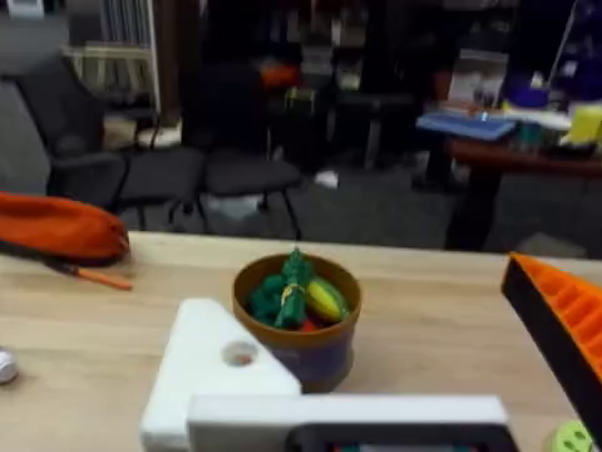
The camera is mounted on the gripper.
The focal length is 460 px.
Estimate the camera's range to pixel (321,59). (Unit: metres) Round it. Number only. 3.9
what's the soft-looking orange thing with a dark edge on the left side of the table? looks like a zip pouch or case
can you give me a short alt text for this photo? a small pot of green and yellow toy-like items on a light wood table, with office chairs behind it.
I need to know: is the spot at pixel (325,357) over 0.9 m from the camera? nope
what's the gap in depth from pixel (499,330) to pixel (8,19)
(Unit: metres) Round it. Number only. 4.0
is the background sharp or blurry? it's blurry and fairly dark, with the chairs and desk out of focus.
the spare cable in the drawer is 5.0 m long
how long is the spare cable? 5.0 m
